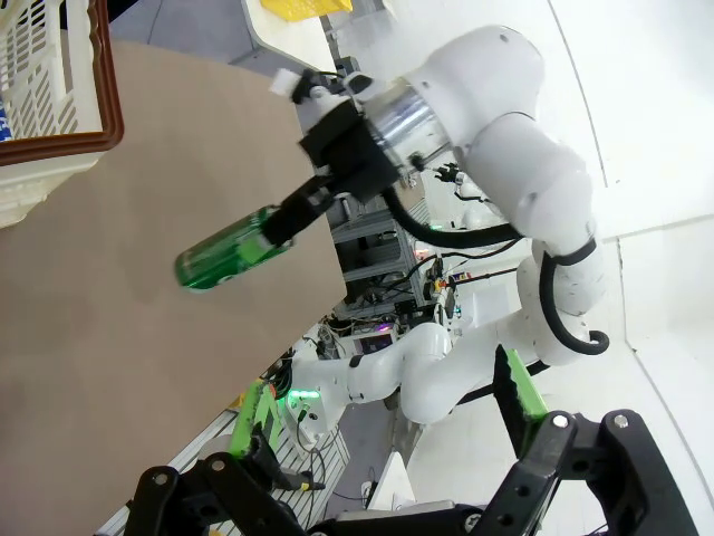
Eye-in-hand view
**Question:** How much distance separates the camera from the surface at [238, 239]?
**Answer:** ~0.395 m

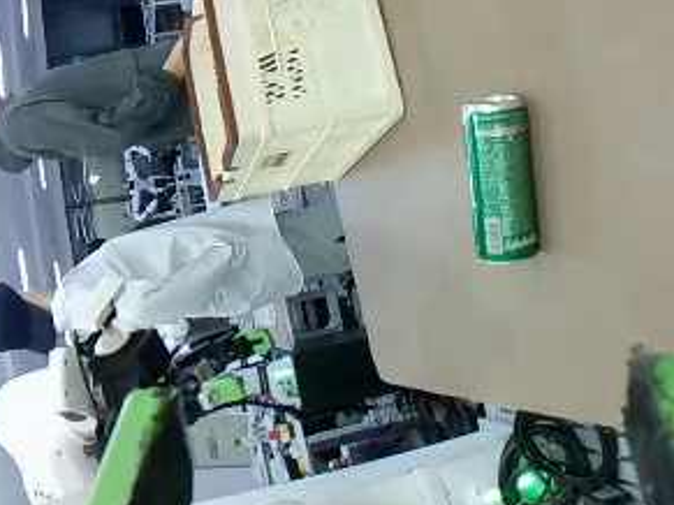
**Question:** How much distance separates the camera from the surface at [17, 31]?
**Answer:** ~5.387 m

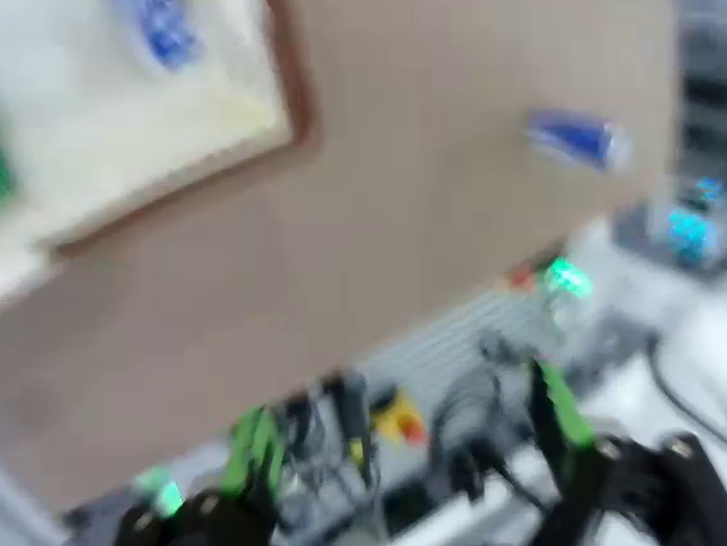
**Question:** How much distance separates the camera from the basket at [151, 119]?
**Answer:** ~0.356 m

